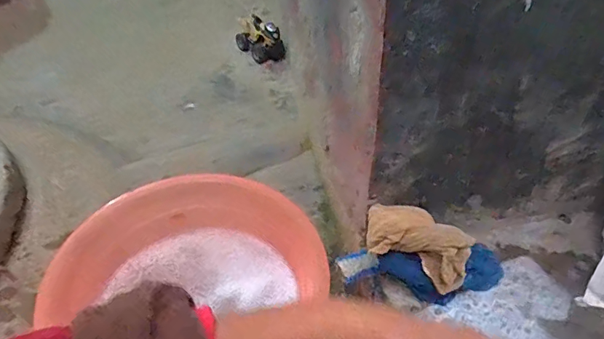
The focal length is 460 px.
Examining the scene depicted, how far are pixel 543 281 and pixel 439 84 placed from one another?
1.234 feet

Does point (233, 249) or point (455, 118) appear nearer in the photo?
point (455, 118)

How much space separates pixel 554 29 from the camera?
1.910ft

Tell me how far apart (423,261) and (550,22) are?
0.361 m

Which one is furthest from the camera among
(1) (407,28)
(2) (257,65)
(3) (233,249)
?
(2) (257,65)

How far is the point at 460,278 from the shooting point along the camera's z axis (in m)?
0.690

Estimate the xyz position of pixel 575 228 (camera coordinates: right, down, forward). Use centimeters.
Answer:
(47.6, 10.2, 80.3)

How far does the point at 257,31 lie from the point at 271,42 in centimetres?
7.2

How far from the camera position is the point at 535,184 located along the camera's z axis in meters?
0.774

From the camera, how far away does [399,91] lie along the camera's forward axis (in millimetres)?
608

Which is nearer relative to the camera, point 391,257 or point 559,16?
point 559,16

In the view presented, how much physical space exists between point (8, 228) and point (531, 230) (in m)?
0.953

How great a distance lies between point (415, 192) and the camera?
0.731m

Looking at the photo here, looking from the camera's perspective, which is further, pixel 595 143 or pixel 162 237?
pixel 162 237

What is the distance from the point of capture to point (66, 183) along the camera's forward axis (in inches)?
41.64

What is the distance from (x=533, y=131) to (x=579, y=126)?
0.074 metres

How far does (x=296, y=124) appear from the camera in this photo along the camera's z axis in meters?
1.247

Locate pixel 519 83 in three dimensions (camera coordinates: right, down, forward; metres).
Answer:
(0.297, -0.118, 0.633)

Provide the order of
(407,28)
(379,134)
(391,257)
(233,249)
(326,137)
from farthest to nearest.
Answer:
(326,137), (233,249), (391,257), (379,134), (407,28)

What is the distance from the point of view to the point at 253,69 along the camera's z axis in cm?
154.6

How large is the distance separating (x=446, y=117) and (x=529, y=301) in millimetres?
316

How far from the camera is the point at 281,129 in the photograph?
4.113ft

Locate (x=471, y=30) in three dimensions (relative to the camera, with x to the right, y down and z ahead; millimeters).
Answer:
(212, -174, 579)
